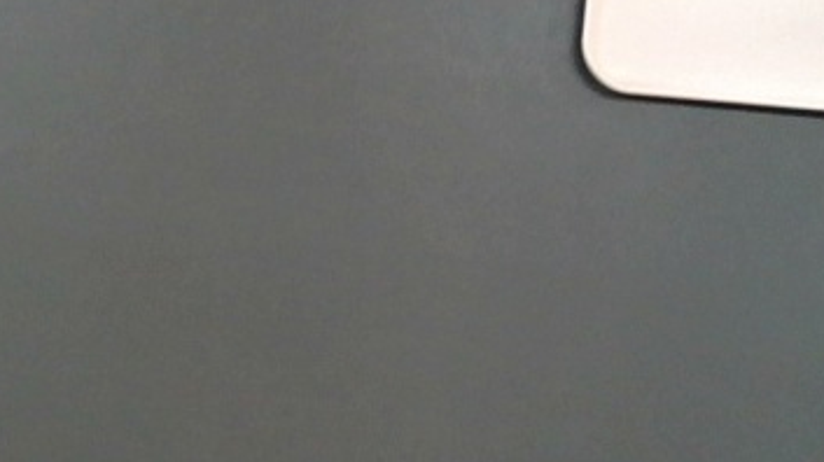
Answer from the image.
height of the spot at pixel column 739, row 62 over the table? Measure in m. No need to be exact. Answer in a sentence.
Its height is 0.00 meters.
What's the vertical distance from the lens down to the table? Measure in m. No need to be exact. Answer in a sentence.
It's 0.61 meters up.
